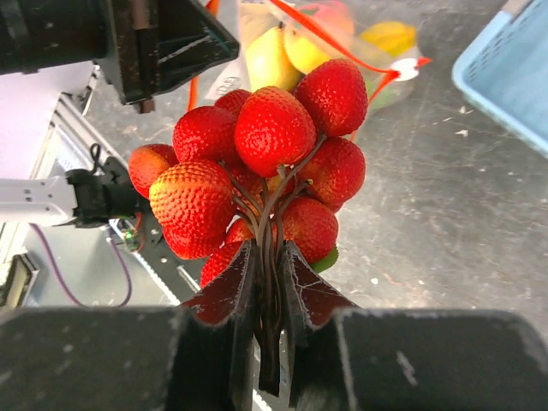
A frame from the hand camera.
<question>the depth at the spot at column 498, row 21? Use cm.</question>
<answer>28.0 centimetres.</answer>
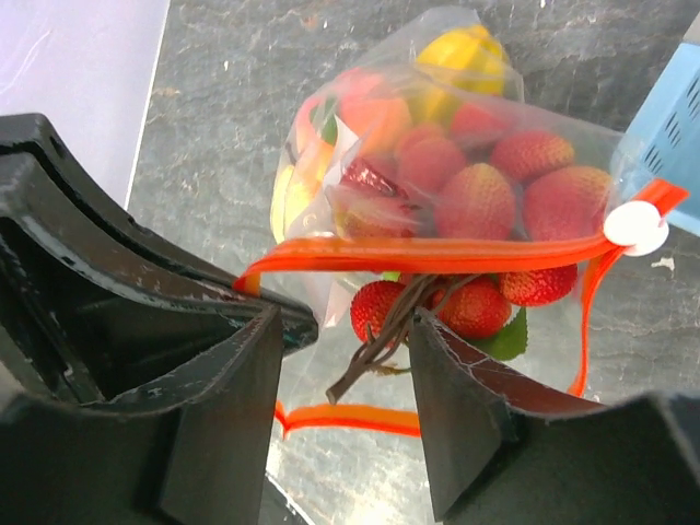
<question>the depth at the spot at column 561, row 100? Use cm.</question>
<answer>27.4 centimetres.</answer>
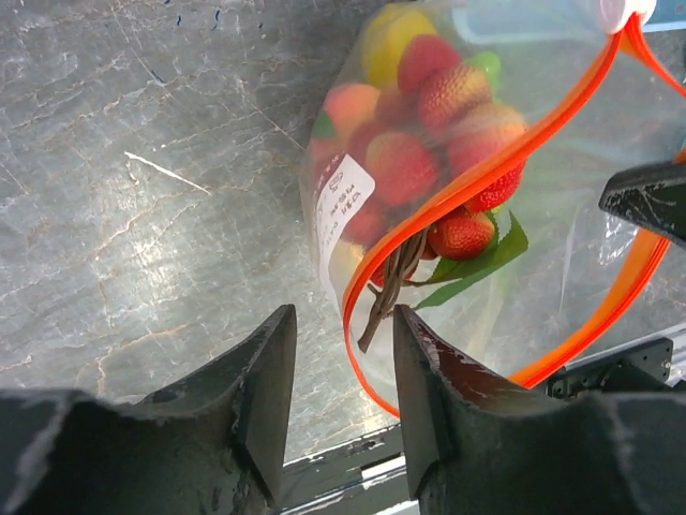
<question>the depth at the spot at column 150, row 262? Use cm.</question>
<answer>34.3 centimetres.</answer>
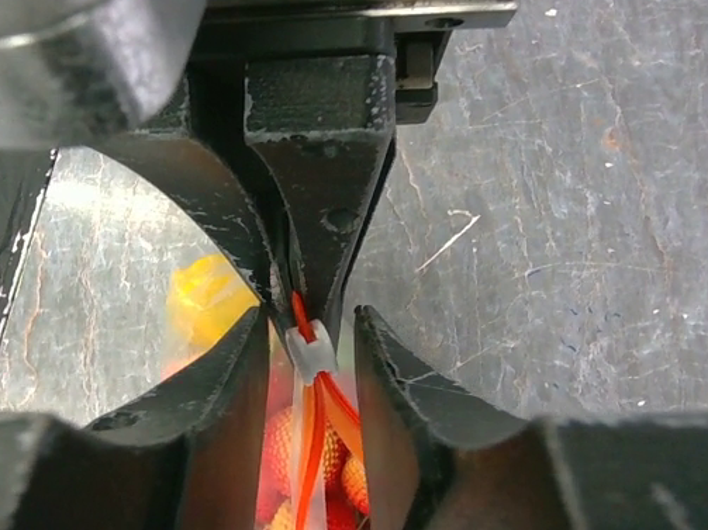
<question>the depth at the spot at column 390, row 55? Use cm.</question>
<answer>8.1 centimetres.</answer>
